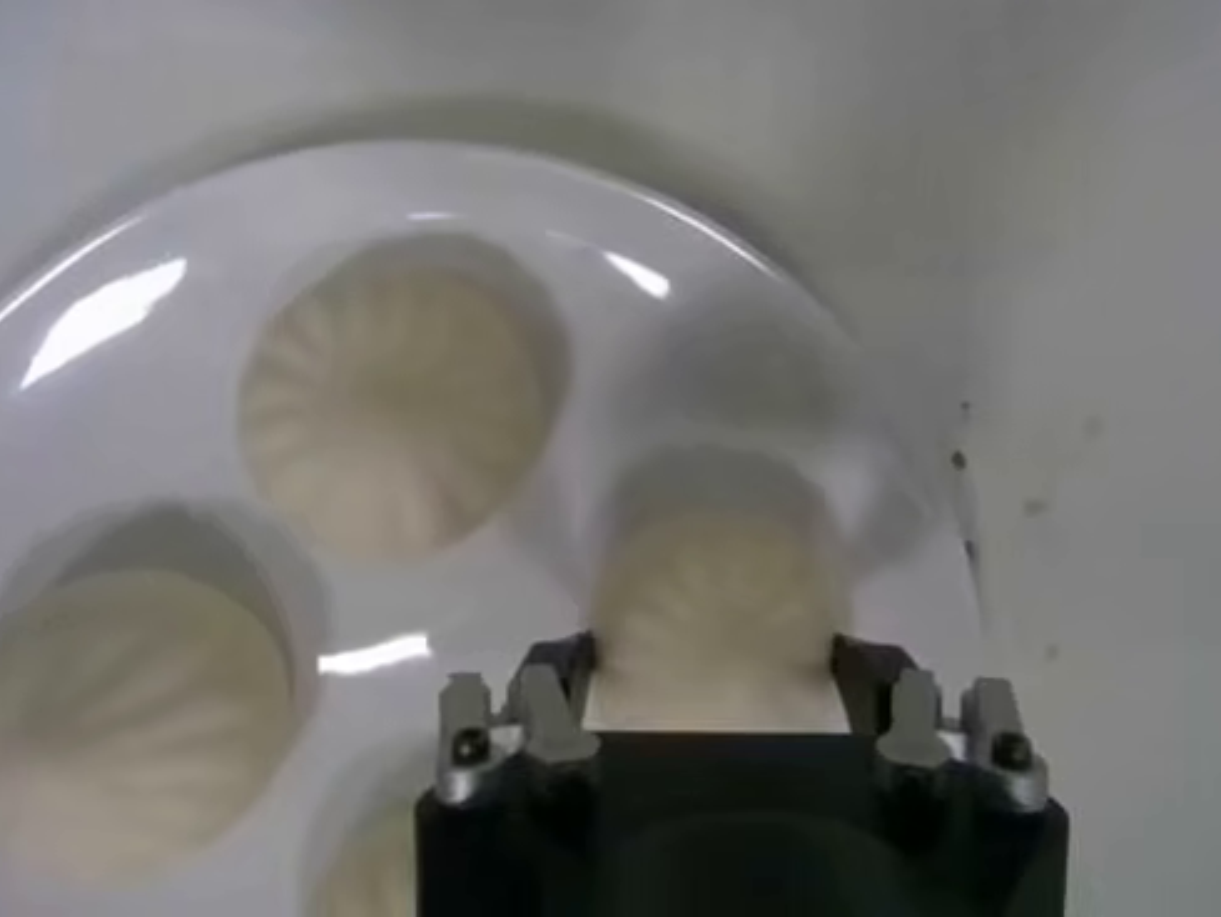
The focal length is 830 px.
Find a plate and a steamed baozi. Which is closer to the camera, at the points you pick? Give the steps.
Plate: at (58, 469), depth: about 22.5 cm
Steamed baozi: at (113, 733), depth: about 19.5 cm
Compare the depths: 19.5 < 22.5
Closer to the camera: steamed baozi
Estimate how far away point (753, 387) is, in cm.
24.7
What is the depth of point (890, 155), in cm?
26.9
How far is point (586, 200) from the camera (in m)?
0.232
